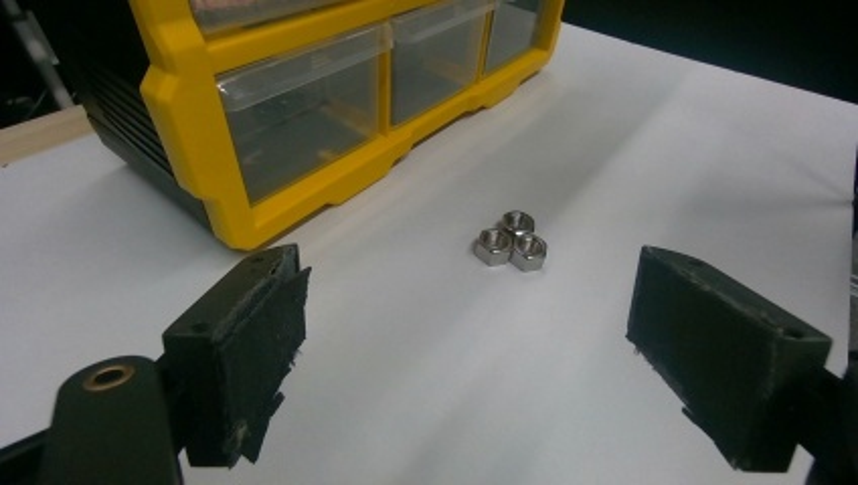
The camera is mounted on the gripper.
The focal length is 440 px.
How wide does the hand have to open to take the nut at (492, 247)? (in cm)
2.1 centimeters
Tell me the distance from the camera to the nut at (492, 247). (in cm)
27.3 centimeters
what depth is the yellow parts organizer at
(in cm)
24.2 centimeters
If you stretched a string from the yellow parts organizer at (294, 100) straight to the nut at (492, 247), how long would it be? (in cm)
14.4 centimeters
